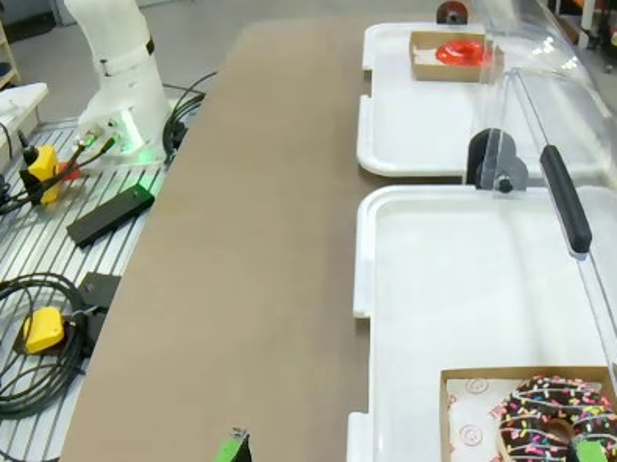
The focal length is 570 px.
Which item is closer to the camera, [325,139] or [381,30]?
[325,139]

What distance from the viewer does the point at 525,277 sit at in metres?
0.518

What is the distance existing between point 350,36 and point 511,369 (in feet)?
2.462

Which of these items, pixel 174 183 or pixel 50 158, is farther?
pixel 50 158

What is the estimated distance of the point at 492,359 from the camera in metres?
0.452

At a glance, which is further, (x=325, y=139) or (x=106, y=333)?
(x=325, y=139)

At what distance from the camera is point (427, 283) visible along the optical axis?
1.723 ft

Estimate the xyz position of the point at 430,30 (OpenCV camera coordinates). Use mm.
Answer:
(201, -350, 921)

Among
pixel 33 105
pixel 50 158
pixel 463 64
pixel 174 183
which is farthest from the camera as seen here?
pixel 33 105

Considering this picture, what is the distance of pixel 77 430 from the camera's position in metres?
0.454

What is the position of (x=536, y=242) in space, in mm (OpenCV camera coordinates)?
(234, 9, 549)

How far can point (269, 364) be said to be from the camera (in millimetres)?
485

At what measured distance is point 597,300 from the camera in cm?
27.1

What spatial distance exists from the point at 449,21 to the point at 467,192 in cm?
48.2

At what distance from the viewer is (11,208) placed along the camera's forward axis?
3.095 feet

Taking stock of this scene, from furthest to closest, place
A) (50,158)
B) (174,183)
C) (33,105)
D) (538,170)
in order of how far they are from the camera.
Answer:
1. (33,105)
2. (50,158)
3. (174,183)
4. (538,170)

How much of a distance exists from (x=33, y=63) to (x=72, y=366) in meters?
3.675

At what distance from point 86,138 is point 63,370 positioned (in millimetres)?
491

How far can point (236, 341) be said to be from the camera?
0.509m

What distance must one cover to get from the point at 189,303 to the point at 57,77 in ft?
11.003

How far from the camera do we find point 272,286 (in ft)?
1.826

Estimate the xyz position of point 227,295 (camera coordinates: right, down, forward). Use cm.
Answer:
(-8.1, 6.3, 55.5)

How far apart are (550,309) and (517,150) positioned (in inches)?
7.12
